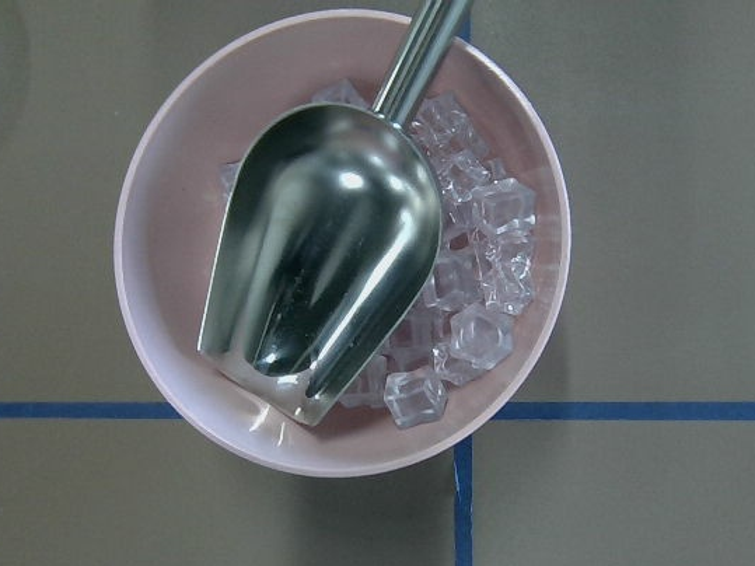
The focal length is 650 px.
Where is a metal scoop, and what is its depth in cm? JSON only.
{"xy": [331, 237], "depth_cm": 28.6}
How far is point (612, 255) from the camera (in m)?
0.356
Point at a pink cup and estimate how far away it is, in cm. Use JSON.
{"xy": [271, 70], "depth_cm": 30.6}
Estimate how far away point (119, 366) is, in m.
0.395
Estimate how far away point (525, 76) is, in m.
0.366
